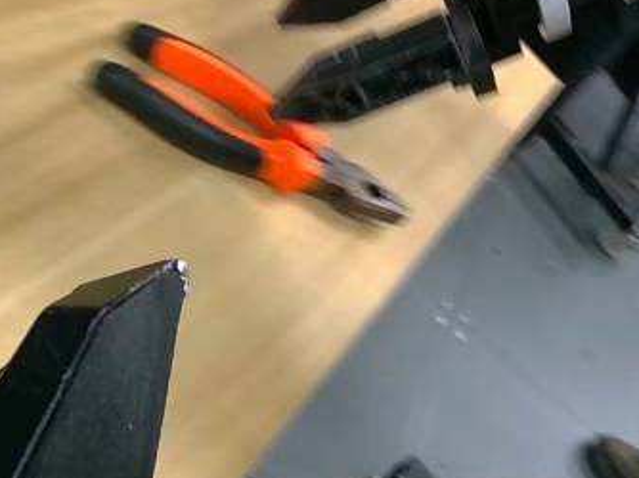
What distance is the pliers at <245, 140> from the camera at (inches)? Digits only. 12.9
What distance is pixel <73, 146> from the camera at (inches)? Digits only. 11.6
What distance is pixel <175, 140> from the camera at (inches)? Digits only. 12.6
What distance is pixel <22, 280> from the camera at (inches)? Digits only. 9.8
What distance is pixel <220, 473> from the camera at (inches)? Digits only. 9.5
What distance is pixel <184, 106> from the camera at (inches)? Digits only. 12.7
